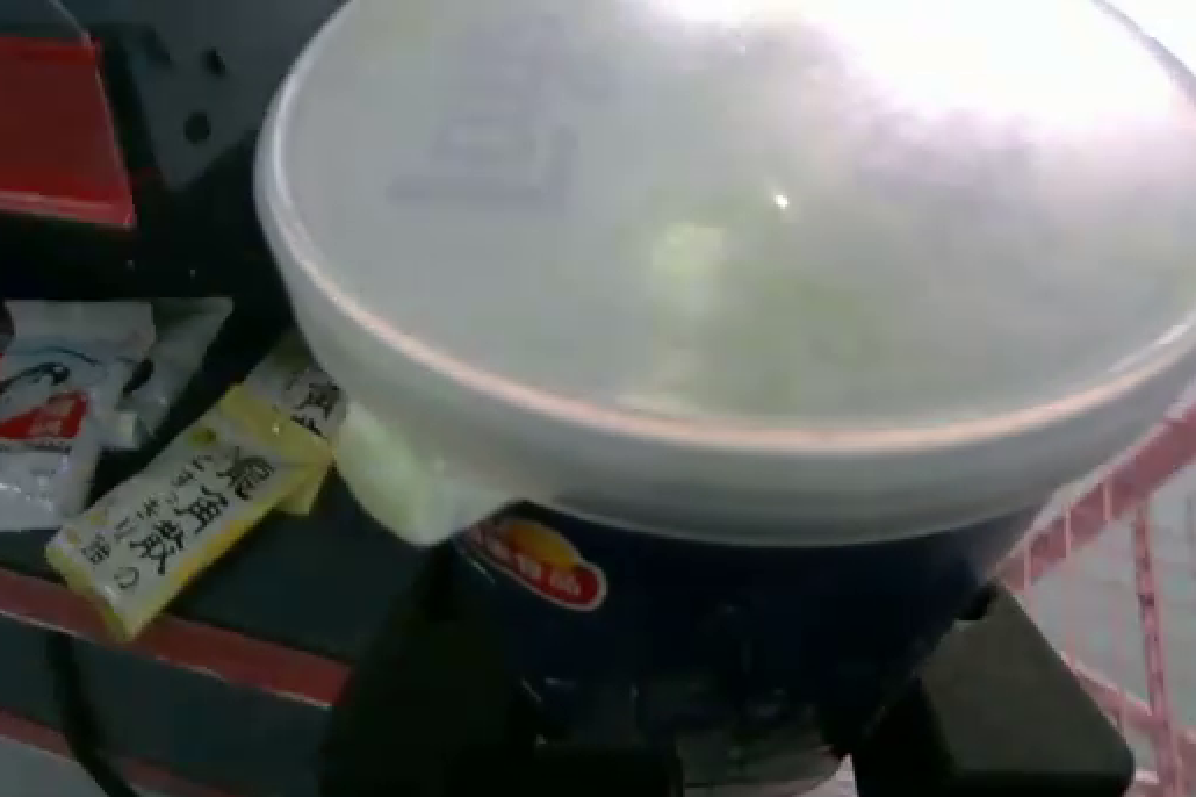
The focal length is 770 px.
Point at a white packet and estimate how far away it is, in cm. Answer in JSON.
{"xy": [19, 477], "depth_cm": 61.3}
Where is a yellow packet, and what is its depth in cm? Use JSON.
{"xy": [128, 554], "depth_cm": 55.6}
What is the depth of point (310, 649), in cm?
52.5
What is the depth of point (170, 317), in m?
0.727
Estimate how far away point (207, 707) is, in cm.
91.7
